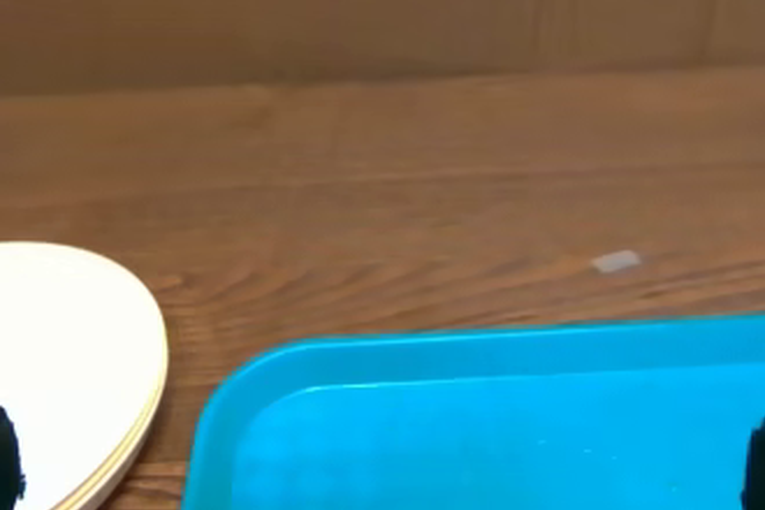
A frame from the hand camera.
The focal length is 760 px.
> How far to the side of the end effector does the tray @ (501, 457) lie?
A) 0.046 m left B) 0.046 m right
B
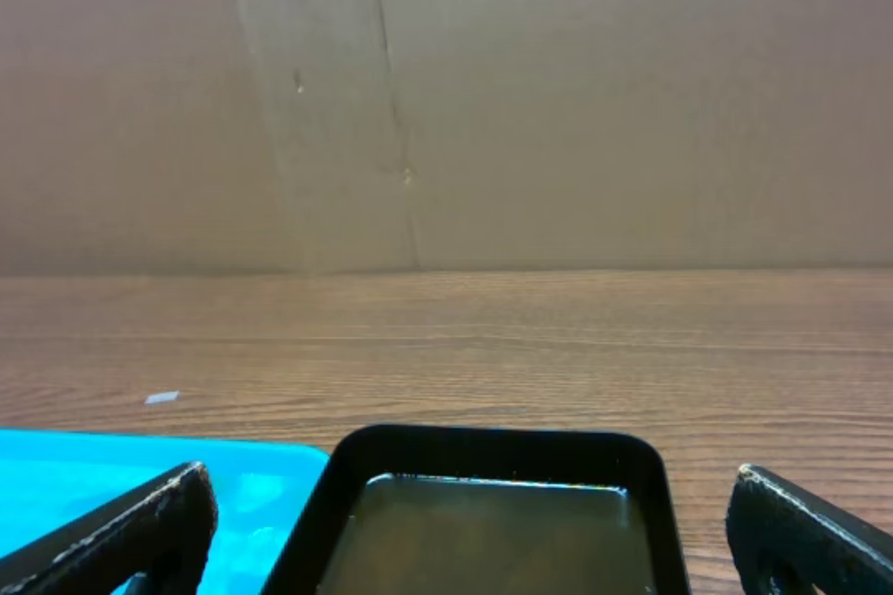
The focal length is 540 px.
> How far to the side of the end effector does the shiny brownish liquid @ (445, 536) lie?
0.014 m left.
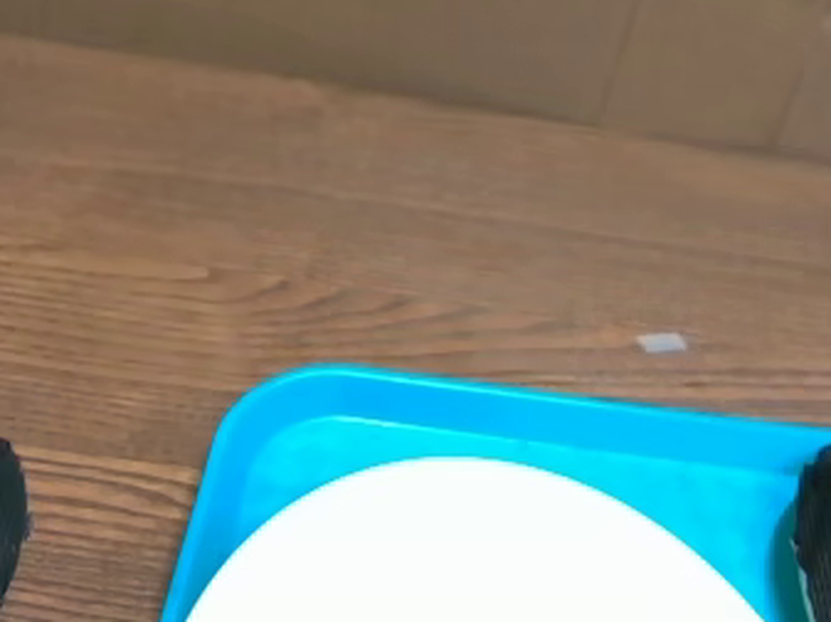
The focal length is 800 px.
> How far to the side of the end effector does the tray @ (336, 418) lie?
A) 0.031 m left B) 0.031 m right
A
